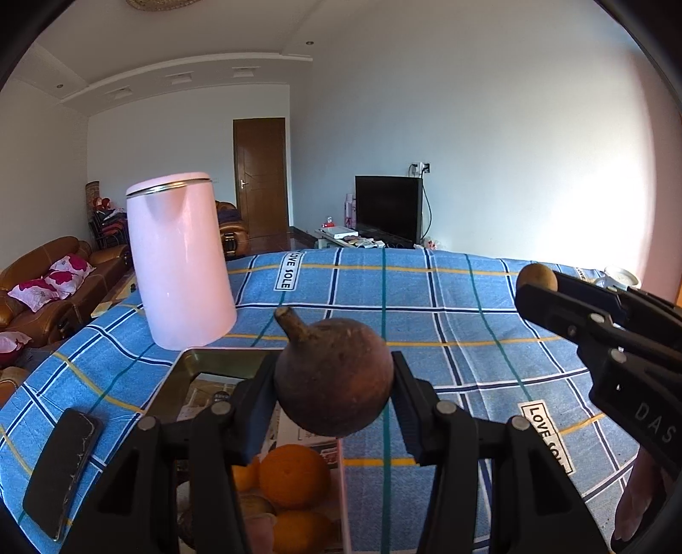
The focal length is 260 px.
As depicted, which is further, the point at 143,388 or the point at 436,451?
the point at 143,388

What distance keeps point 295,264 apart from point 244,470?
349mm

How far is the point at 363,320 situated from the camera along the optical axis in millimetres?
358

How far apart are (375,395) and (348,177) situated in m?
2.764

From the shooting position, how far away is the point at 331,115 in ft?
8.266

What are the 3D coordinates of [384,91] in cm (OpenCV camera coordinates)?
(42.3, -167.1, 167.5)

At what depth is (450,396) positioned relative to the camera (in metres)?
0.223

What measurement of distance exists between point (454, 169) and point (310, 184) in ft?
8.104

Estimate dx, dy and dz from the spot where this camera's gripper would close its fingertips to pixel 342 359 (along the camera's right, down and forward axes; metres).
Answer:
(0.003, -0.011, -0.044)

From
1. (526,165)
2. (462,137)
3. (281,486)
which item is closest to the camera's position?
(281,486)

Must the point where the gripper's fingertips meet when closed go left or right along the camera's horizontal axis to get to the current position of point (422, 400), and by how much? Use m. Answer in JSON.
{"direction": "right", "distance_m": 0.031}

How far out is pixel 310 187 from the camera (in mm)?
3523

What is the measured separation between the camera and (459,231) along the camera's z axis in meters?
1.479

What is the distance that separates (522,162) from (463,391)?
133.8 centimetres

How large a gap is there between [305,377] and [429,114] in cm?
190.5

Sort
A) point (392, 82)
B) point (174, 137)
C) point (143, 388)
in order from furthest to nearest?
1. point (174, 137)
2. point (392, 82)
3. point (143, 388)

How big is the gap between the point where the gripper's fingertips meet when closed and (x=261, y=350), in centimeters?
12.1

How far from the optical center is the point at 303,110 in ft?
10.465

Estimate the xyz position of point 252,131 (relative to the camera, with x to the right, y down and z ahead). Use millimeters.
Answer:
(-1344, -2639, 3563)

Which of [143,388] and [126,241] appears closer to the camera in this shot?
[143,388]

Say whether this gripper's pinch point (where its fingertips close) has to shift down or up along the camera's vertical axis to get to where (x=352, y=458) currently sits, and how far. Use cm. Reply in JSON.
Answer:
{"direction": "down", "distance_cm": 9.5}

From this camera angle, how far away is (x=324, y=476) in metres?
0.131

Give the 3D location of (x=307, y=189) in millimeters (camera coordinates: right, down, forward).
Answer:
(-393, -1512, 3646)

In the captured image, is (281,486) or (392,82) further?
(392,82)

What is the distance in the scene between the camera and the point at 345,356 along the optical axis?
0.288 ft

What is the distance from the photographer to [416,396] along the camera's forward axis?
0.277 ft

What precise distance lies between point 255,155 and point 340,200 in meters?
2.081
